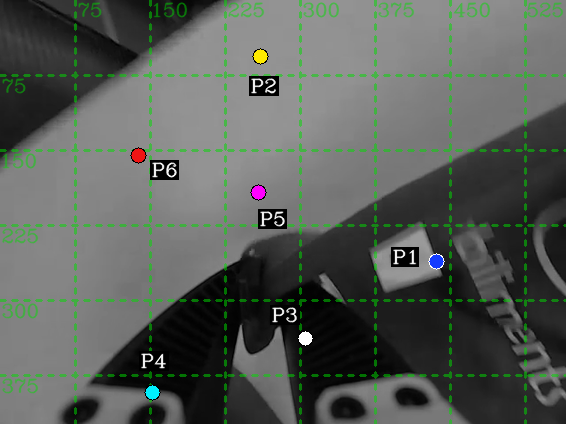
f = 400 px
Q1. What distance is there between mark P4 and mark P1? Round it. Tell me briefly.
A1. Around 5 inches.

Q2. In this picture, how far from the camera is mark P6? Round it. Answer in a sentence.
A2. Its depth is about 11 inches.

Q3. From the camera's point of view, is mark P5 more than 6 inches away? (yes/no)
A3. Yes.

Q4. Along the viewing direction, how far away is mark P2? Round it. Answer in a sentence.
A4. I'd say 10 inches.

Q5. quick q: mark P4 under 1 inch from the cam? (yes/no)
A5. No.

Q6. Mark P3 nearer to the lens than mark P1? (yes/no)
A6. Yes.

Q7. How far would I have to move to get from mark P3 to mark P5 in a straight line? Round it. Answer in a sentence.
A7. The distance is about 7 inches.

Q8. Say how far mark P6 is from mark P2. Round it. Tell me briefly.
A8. About 4 inches apart.

